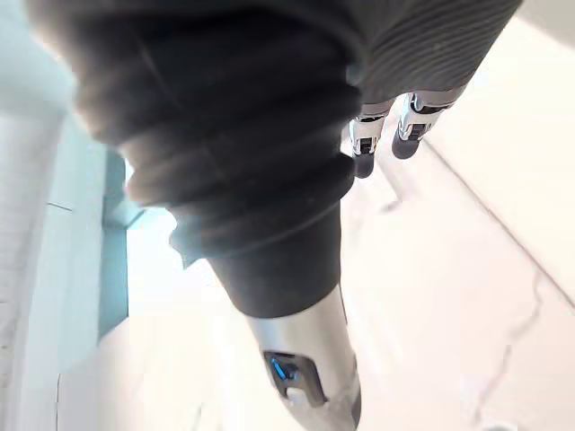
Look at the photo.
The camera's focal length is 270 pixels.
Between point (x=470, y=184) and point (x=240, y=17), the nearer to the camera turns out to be point (x=240, y=17).
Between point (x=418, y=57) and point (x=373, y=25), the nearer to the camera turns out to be point (x=373, y=25).
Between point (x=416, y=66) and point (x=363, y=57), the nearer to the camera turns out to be point (x=363, y=57).
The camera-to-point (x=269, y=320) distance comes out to 69 millimeters.
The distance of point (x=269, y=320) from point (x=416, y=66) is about 105 millimeters.
